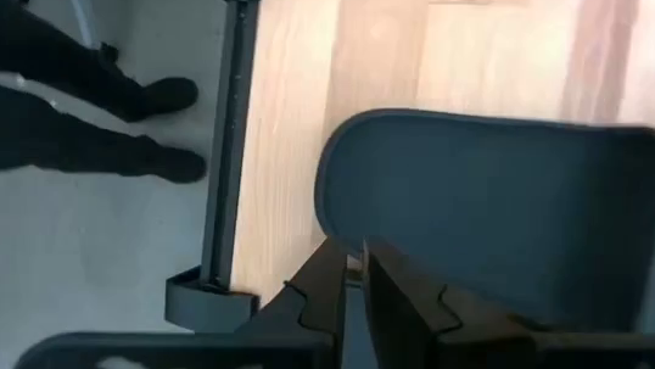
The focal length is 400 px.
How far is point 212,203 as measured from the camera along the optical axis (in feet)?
0.75

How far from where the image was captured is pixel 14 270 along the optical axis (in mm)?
1195

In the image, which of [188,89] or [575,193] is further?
[188,89]

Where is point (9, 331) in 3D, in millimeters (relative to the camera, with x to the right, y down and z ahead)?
(-1026, 474, 1212)

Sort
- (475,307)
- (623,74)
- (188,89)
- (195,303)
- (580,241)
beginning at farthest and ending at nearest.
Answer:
(188,89) > (195,303) > (623,74) > (580,241) > (475,307)

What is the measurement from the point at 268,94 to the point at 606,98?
167 mm

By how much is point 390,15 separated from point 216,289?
179 millimetres

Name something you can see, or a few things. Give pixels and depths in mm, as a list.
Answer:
- black slide (341, 194): 177 mm

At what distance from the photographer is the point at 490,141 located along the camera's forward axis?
0.17 metres

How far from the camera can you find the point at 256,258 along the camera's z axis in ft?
0.74

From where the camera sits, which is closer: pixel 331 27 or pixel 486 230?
pixel 486 230

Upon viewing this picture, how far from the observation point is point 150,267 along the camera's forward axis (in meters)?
1.10

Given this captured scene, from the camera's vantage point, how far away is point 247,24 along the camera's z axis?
0.22 metres

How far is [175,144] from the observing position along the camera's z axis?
106.6 centimetres

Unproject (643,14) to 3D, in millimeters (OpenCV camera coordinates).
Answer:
(142, -77, 181)

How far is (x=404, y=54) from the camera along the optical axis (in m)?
0.20

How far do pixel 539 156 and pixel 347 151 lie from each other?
3.09 inches
